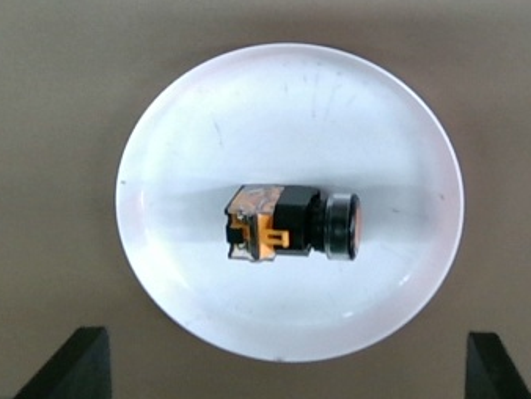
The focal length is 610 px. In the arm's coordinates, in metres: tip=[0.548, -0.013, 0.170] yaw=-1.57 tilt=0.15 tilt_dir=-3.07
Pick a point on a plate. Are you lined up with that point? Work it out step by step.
Plate: at (272, 113)
Where the gripper would land: (307, 152)
Offset right in the picture ≈ -0.019 m
Offset up in the picture ≈ 0.022 m
Picture right, in the arm's axes = (cos(yaw), sin(yaw)) = (cos(-1.57), sin(-1.57)) = (0.001, -1.000)
Picture up, in the arm's axes = (-sin(yaw), cos(yaw)) = (1.000, 0.001)
Move = offset right × picture right + offset up × picture up = -0.019 × (0.001, -1.000) + 0.022 × (1.000, 0.001) = (0.022, 0.019) m
Target = tip + move = (0.548, -0.013) + (0.022, 0.019) = (0.570, 0.006) m
Length of the move = √(0.022² + 0.019²) = 0.029 m
Lined up (within 0.02 m)? 0.029 ≥ 0.02, so no
